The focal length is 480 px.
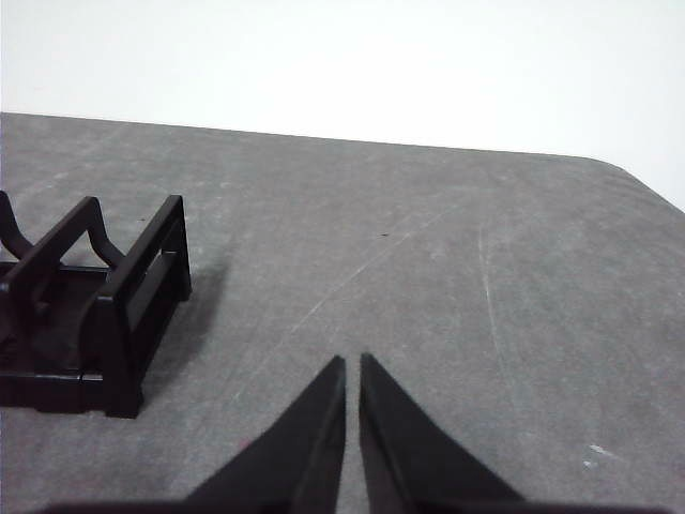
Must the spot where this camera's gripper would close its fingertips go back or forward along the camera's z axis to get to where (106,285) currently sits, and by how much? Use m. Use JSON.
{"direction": "forward", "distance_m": 0.106}

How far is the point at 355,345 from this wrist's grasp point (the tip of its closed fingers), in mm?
203

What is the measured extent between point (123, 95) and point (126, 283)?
53.7 centimetres

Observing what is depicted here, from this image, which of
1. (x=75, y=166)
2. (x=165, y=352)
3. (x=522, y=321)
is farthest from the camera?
(x=75, y=166)

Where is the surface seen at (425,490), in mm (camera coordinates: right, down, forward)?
(10, 33, 68)

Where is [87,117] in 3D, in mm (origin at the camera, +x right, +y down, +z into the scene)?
(-374, -196, 688)

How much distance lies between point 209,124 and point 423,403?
1.813 feet

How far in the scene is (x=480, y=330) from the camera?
35.1cm

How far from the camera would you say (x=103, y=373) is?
243 mm

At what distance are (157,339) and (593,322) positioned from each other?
0.314 metres

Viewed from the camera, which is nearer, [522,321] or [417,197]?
[522,321]

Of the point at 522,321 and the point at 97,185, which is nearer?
the point at 522,321

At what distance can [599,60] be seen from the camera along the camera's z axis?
2.163 feet

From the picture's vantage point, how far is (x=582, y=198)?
59.7cm

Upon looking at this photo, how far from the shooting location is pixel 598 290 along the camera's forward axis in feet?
1.352

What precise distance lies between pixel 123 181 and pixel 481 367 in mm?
410

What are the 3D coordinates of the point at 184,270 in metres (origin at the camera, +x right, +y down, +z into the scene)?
(-0.117, 0.010, 0.339)

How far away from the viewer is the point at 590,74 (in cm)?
66.8

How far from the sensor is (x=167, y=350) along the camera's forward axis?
0.303 m

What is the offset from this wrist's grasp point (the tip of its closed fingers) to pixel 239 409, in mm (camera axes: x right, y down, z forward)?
(-63, 56, 146)

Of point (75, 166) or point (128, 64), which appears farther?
point (128, 64)

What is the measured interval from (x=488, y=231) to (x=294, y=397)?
0.956 feet

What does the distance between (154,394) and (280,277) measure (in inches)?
5.46

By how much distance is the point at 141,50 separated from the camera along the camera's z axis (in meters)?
0.647

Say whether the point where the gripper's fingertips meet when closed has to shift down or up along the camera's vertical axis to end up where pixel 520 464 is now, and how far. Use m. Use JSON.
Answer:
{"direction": "down", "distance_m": 0.080}

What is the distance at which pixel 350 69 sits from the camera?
2.170 ft

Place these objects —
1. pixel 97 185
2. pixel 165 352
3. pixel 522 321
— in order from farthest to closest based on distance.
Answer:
1. pixel 97 185
2. pixel 522 321
3. pixel 165 352
